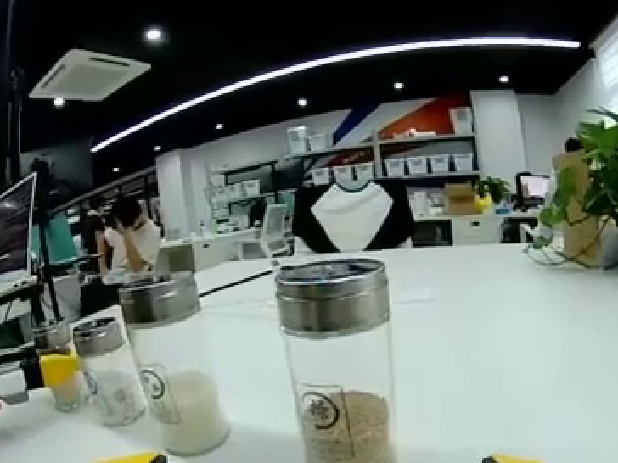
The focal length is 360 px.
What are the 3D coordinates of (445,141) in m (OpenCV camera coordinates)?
(1.862, -1.317, 4.666)

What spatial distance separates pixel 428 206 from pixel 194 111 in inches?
153.23

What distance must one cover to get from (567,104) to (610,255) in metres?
4.653

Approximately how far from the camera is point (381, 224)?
4.374 ft

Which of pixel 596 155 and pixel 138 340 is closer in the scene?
pixel 138 340

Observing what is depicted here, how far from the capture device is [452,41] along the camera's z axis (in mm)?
3104

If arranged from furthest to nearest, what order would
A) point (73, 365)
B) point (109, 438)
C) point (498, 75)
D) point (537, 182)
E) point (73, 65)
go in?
point (498, 75) → point (537, 182) → point (73, 65) → point (73, 365) → point (109, 438)

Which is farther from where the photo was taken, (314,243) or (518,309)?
(314,243)

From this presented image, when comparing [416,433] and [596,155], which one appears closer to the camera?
[416,433]

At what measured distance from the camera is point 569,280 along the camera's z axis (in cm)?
50.9

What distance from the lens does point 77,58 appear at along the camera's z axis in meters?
2.228

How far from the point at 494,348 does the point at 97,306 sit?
7.854 ft

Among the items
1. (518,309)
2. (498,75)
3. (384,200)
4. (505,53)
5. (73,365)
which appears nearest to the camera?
(73,365)

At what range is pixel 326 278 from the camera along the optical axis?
15.4cm

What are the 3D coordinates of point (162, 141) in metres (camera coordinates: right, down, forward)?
(-2.548, -1.667, 5.837)

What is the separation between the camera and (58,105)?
3057 mm

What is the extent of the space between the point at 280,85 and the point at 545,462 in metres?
5.299

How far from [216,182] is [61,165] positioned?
4.245 meters

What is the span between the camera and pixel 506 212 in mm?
2566

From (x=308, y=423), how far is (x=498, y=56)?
499.5cm

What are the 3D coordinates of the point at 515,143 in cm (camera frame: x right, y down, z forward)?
(277.1, -134.1, 426.9)

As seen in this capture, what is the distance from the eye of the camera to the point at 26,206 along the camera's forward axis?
2.122ft

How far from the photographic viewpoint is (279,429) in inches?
9.02
